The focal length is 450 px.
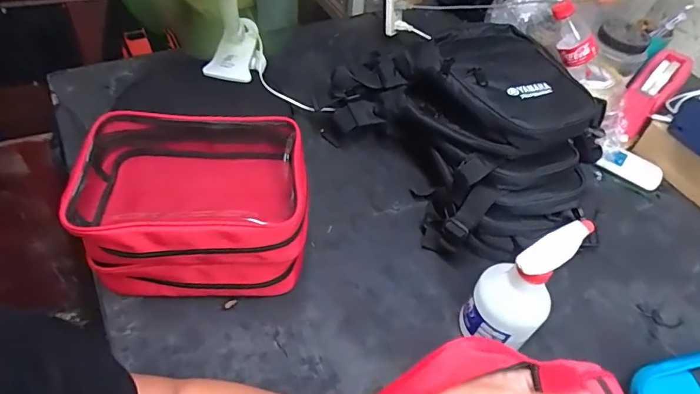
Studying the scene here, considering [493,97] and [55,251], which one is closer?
[493,97]

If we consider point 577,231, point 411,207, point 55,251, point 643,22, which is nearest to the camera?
point 577,231

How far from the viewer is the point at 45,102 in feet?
4.48

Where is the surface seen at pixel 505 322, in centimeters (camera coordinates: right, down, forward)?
(16.4, 13.3, 47.5)

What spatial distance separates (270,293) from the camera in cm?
55.6

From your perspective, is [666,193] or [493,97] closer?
[493,97]

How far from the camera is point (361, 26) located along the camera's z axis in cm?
96.8

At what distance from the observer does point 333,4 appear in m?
1.54

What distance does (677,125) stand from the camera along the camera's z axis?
0.71 meters

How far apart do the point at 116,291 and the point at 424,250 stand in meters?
0.39

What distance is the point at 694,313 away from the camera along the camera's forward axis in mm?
599

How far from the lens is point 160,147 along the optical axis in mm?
574

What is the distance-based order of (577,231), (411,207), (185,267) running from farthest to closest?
(411,207), (185,267), (577,231)

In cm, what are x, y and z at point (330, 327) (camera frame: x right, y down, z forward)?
(-2.4, 15.7, 53.9)

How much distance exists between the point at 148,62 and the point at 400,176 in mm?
501

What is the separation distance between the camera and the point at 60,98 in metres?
0.75

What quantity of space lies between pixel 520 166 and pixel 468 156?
66 mm

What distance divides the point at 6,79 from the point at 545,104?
151.2cm

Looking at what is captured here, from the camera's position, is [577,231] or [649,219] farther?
[649,219]

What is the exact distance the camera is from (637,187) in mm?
741

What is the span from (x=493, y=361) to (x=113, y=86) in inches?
29.40

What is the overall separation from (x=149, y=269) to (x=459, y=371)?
348 millimetres

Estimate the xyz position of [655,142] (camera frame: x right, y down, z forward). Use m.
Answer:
(0.518, -0.092, 0.761)
